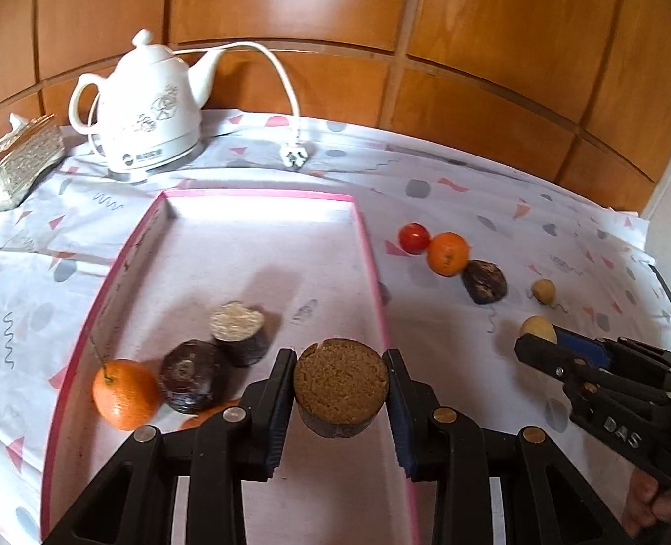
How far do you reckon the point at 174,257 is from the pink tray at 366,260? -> Somewhere around 16.0 cm.
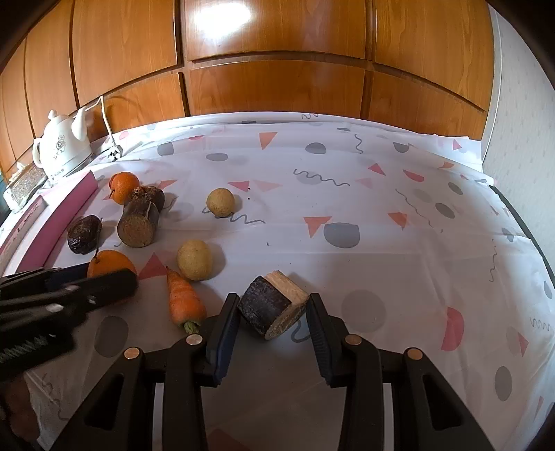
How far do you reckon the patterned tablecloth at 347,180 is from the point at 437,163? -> Somewhere around 20.7 cm.
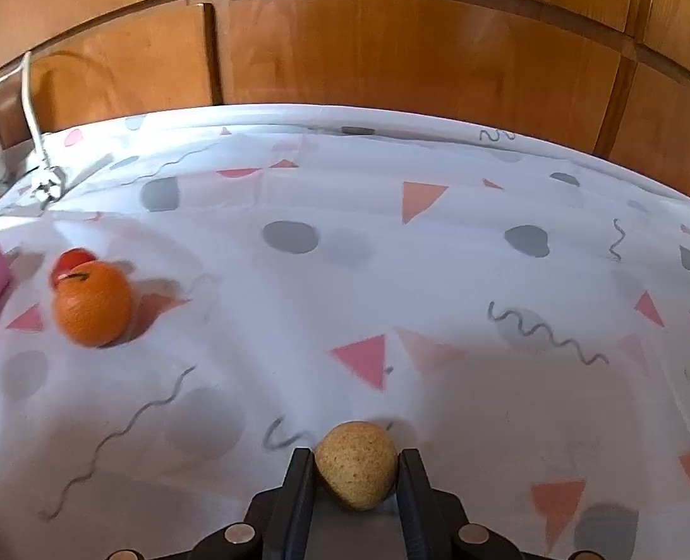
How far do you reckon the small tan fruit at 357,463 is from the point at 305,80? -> Somewhere around 34.6 cm.
